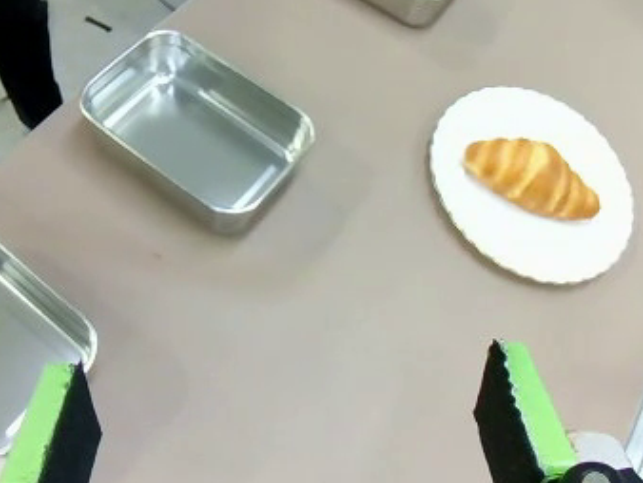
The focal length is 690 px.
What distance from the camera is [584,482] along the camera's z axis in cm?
9.3

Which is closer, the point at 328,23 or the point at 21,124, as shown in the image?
the point at 328,23

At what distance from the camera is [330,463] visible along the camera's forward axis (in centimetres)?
51.3

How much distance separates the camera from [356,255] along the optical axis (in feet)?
1.965

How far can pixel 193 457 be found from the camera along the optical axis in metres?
0.492

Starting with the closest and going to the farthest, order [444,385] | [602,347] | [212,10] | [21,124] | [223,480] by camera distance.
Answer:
1. [223,480]
2. [444,385]
3. [602,347]
4. [212,10]
5. [21,124]

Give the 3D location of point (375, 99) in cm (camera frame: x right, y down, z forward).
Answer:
(5.6, -14.2, 68.4)

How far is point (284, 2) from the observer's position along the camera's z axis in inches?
28.53

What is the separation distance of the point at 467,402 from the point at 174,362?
241 mm

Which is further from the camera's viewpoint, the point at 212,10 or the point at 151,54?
the point at 212,10

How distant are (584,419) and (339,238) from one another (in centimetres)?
27.5

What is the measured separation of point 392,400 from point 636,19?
647 mm

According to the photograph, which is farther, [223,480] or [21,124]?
[21,124]

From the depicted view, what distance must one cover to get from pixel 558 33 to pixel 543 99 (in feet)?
0.479

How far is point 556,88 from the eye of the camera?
75.2 cm

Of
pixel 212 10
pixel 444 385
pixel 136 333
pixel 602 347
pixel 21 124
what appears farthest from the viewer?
pixel 21 124

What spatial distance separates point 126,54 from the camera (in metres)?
0.572

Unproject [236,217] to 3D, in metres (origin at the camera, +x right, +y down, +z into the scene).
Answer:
(-0.066, -0.019, 0.541)

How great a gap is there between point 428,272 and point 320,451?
187mm

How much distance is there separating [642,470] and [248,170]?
56.3 centimetres

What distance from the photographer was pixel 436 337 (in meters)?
0.581

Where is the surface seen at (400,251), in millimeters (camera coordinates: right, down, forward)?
(70, 10, 611)

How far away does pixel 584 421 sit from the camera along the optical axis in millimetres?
573
